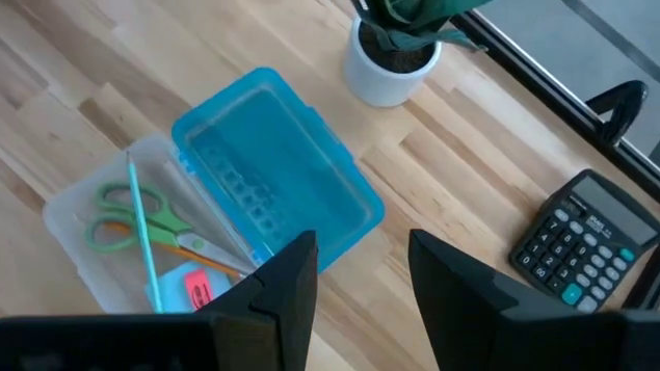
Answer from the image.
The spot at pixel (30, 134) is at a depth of 37.1 cm.
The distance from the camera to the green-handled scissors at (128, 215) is 36.2 cm.
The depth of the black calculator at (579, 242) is 38.6 cm.
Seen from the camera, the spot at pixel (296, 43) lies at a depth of 42.8 cm.
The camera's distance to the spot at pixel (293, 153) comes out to 39.6 cm.
